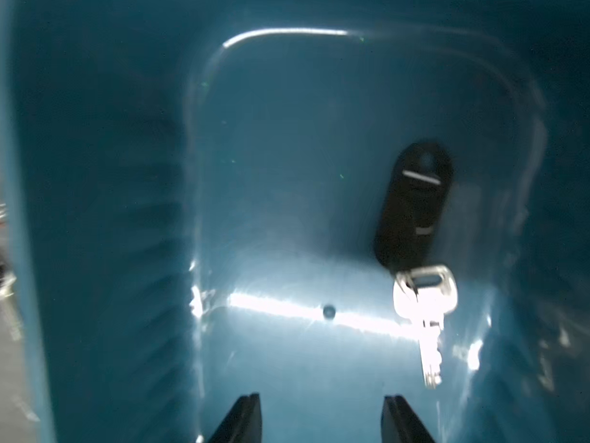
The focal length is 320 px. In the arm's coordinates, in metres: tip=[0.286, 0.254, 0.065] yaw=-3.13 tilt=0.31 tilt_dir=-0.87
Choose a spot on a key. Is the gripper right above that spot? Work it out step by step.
Key: pixel (425, 297)
Spot straight below the gripper: (356, 320)
Offset right in the picture ≈ 0.028 m
Offset up in the picture ≈ 0.014 m
Picture right, in the arm's axes = (cos(yaw), sin(yaw)) = (cos(-3.13), sin(-3.13)) = (-1.000, -0.012)
Picture up, in the arm's axes = (-sin(yaw), cos(yaw)) = (0.012, -1.000)
Move = offset right × picture right + offset up × picture up = 0.028 × (-1.000, -0.012) + 0.014 × (0.012, -1.000) = (-0.028, -0.014) m
New position = tip + move = (0.286, 0.254) + (-0.028, -0.014) = (0.258, 0.240) m
Distance to move = √((-0.028)² + (-0.014)²) = 0.031 m
Lined up (within 0.02 m)? 0.031 ≥ 0.02, so no
